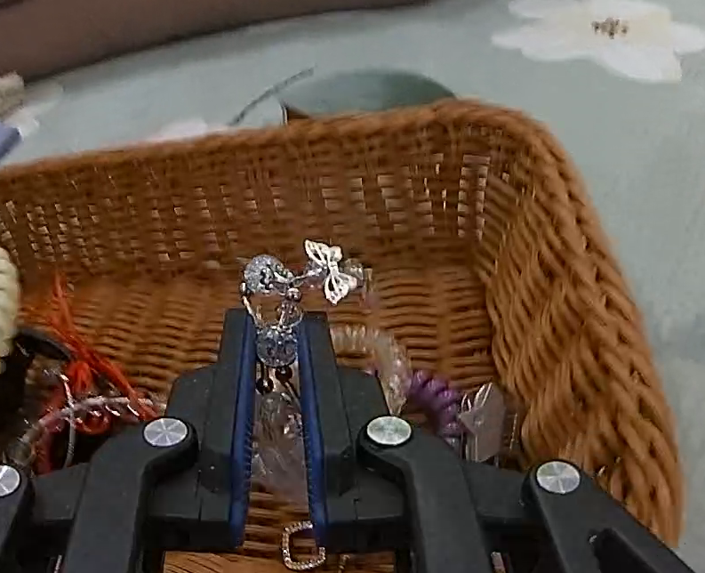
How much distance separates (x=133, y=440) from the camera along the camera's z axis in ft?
0.252

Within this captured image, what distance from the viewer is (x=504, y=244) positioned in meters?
0.199

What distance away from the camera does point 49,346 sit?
0.168 metres

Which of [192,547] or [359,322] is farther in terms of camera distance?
[359,322]

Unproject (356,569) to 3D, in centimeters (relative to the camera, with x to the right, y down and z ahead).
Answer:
(0.4, 8.4, 14.7)

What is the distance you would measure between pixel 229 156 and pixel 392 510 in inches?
6.88

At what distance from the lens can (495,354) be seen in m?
0.185

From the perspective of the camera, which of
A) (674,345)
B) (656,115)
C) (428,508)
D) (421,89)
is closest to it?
(428,508)

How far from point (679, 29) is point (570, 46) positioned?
0.379ft

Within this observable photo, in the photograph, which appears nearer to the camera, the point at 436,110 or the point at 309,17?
the point at 436,110

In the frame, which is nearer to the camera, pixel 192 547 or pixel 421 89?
pixel 192 547

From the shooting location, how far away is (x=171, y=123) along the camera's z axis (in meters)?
0.387

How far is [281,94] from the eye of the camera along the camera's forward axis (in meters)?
0.387

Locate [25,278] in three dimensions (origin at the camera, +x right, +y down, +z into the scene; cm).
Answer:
(-17.1, 0.2, 25.3)

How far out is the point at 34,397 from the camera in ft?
0.558

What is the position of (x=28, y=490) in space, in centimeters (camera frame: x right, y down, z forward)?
(-4.4, 3.1, 6.4)

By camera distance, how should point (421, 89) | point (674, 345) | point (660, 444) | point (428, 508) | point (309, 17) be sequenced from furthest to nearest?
1. point (309, 17)
2. point (421, 89)
3. point (674, 345)
4. point (660, 444)
5. point (428, 508)

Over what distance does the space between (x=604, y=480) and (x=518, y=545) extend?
47mm

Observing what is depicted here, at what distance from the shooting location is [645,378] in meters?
0.112

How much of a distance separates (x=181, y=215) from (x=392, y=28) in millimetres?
318

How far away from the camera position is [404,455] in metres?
0.081

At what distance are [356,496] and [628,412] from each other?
6.6 centimetres

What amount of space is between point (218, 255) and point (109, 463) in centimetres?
17.4
